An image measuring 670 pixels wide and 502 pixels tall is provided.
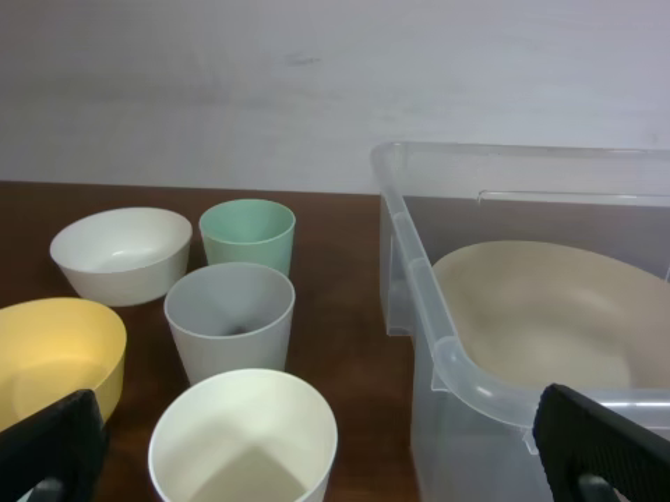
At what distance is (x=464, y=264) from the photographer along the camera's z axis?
365 millimetres

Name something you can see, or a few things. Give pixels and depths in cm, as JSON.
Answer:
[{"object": "white cup", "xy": [243, 432], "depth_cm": 23.0}, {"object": "container", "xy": [436, 350], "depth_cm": 16.1}]

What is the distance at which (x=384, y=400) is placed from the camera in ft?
1.042

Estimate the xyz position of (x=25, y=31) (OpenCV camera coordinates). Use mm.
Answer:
(-378, -269, 541)

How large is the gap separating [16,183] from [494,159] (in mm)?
633

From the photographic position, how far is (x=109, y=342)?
310 millimetres

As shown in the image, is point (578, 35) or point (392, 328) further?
point (578, 35)

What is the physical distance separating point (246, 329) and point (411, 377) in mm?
127

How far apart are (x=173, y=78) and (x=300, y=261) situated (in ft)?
0.976

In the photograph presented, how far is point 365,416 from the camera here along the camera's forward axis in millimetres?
306

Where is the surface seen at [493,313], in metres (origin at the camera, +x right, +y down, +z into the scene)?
(0.125, 0.049, 0.361)

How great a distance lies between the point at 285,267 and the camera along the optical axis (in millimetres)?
372

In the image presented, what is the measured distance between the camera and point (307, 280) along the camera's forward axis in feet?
1.458

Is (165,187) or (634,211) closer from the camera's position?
(634,211)

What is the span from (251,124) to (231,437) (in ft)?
1.484

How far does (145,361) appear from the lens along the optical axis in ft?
1.108

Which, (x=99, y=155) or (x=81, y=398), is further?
(x=99, y=155)

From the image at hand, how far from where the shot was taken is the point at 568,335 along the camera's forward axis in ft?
1.139
